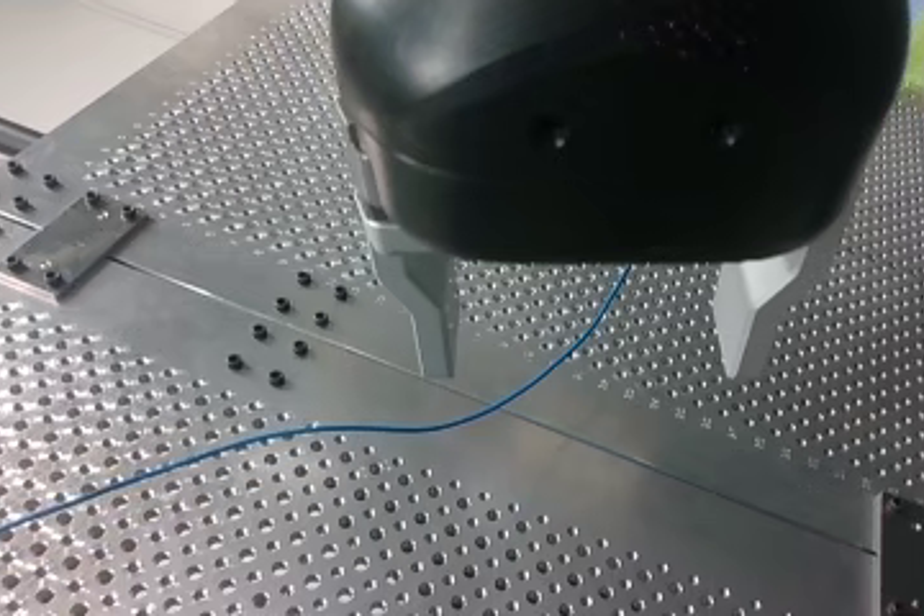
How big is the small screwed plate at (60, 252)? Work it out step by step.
True size ≈ 9.8 cm
Edge pixels: (20, 290), (118, 203)
Size in pixels = sqrt((118 - 20)^2 + (290 - 203)^2) = 131 px
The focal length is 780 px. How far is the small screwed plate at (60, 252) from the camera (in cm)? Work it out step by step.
Depth = focal length * true size / size in pixels = 780 * 9.8 / 131 = 58.4 cm
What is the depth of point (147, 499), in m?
0.454
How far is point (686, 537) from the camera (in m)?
0.503
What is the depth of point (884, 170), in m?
0.850
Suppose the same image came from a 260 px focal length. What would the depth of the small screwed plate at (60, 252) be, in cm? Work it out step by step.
Depth = focal length * true size / size in pixels = 260 * 9.8 / 131 = 19.5 cm
